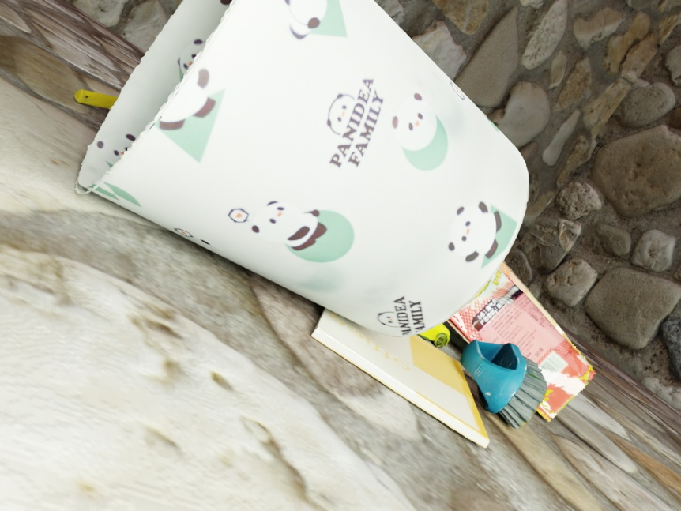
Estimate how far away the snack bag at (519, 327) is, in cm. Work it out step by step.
Opposite edges: (478, 294), (575, 396)
True span across the view: about 15.5 cm
Apparent span = sqrt((575 - 478)^2 + (396 - 294)^2) = 141 px
Focal length: about 720 px
Distance = focal length * true span / apparent span = 720 * 15.5 / 141 = 79.1 cm
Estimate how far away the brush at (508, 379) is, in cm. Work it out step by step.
Opposite edges: (466, 346), (535, 412)
True span across the view: about 8.8 cm
Apparent span = sqrt((535 - 466)^2 + (412 - 346)^2) = 95 px
Distance = focal length * true span / apparent span = 720 * 8.8 / 95 = 66.7 cm
